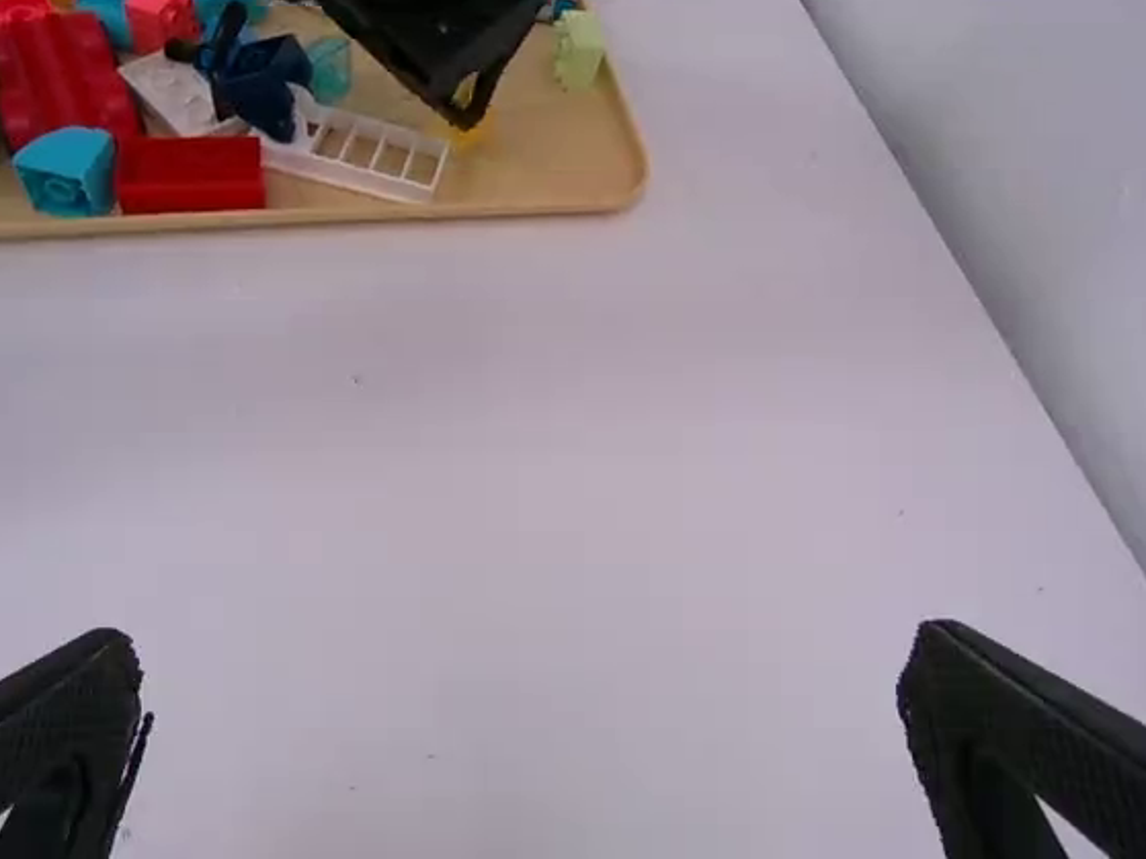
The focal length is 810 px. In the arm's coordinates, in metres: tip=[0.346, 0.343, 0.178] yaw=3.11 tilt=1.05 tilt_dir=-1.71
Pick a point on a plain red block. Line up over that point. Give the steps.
Plain red block: pixel (165, 173)
Going straight down, the gripper lands at: (417, 826)
Offset right in the picture ~ -0.134 m
Offset up in the picture ~ 0.257 m
Picture right, in the arm's axes = (cos(yaw), sin(yaw)) = (cos(3.11), sin(3.11)) = (-1.000, 0.032)
Picture up, in the arm's axes = (-sin(yaw), cos(yaw)) = (-0.032, -1.000)
Move = offset right * picture right + offset up * picture up = -0.134 * (-1.000, 0.032) + 0.257 * (-0.032, -1.000) = (0.126, -0.261) m
New position = tip + move = (0.346, 0.343) + (0.126, -0.261) = (0.472, 0.082) m
Length of the move = sqrt(0.126**2 + (-0.261)**2) = 0.290 m
Lined up to begin with (within 0.02 m)? 0.290 >= 0.02, so no
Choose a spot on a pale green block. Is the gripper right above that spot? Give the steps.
Pale green block: pixel (581, 50)
Going straight down, the gripper lands at: (417, 826)
Offset right in the picture ~ 0.065 m
Offset up in the picture ~ 0.388 m
Picture right, in the arm's axes = (cos(yaw), sin(yaw)) = (cos(3.11), sin(3.11)) = (-1.000, 0.032)
Picture up, in the arm's axes = (-sin(yaw), cos(yaw)) = (-0.032, -1.000)
Move = offset right * picture right + offset up * picture up = 0.065 * (-1.000, 0.032) + 0.388 * (-0.032, -1.000) = (-0.077, -0.386) m
New position = tip + move = (0.346, 0.343) + (-0.077, -0.386) = (0.269, -0.043) m
Length of the move = sqrt((-0.077)**2 + (-0.386)**2) = 0.394 m
Lined up (within 0.02 m)? 0.394 >= 0.02, so no
